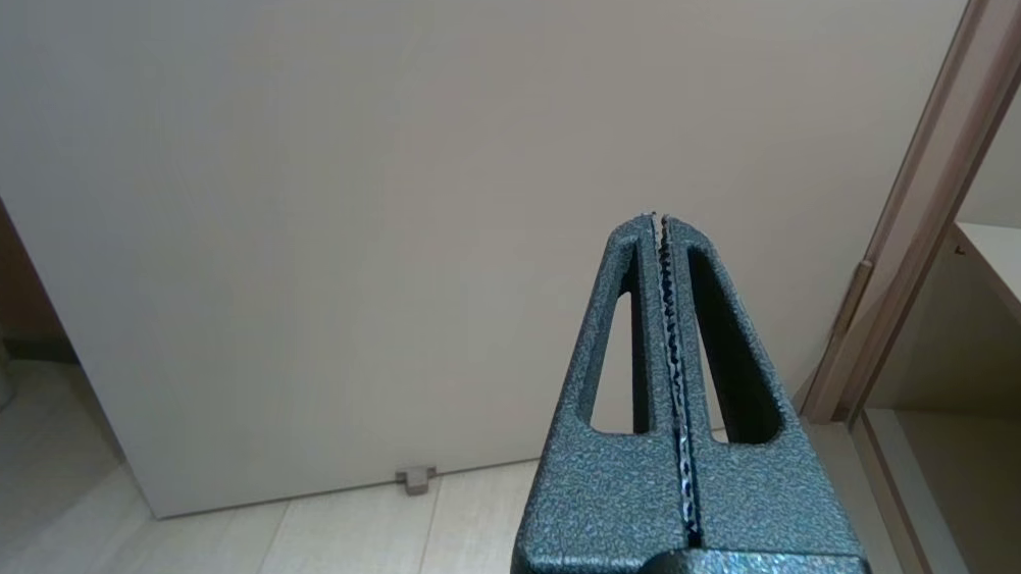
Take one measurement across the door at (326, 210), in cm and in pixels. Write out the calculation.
Physical size ~ 85.6 cm
Opposite edges: (8, 210), (880, 210)
Size in the image = 880 - 8 = 872 px
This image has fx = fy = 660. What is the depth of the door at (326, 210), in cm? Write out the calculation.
Depth = focal length * physical size / size in the image = 660 * 85.6 / 872 = 64.8 cm
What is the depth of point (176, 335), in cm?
65.3
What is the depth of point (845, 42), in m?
0.635
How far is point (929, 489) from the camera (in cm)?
88.4
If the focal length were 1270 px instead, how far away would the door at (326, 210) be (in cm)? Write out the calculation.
Depth = focal length * physical size / size in the image = 1270 * 85.6 / 872 = 124.7 cm
